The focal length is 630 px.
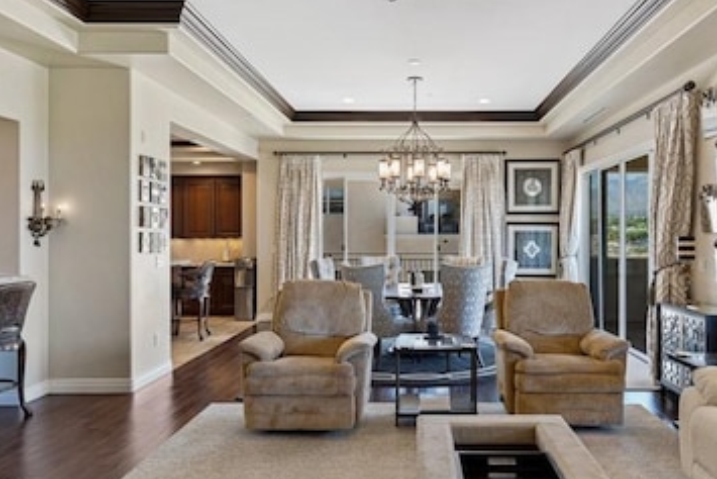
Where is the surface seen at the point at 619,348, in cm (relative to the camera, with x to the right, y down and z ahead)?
(184, 77, 434)

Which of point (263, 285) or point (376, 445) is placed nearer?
point (376, 445)

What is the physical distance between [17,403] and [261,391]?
239 centimetres

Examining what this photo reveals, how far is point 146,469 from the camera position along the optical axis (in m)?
3.90

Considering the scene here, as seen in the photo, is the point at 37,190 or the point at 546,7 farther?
the point at 37,190

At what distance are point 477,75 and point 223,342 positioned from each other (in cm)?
456

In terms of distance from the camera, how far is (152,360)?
6.26 meters

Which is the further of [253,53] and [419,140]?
[419,140]

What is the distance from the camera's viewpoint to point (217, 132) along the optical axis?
8.07 meters

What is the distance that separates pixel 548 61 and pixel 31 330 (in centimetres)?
541

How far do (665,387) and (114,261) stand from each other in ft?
16.0

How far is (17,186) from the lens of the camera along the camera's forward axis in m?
5.51

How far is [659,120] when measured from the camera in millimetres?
5824

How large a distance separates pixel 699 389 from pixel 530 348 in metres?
1.35

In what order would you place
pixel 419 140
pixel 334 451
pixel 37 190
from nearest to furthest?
pixel 334 451 → pixel 37 190 → pixel 419 140

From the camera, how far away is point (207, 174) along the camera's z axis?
1102 cm

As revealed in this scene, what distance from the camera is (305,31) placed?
552 cm

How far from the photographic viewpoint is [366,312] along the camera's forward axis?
4.97 meters

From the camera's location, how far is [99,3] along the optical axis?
5063mm

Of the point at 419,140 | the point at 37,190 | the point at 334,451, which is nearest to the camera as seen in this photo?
the point at 334,451

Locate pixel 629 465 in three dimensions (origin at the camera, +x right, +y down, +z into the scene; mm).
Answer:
(1623, 1351, 3680)

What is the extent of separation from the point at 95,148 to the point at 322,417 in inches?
127

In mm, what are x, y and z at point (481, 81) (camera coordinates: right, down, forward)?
(1441, -1826, 7216)
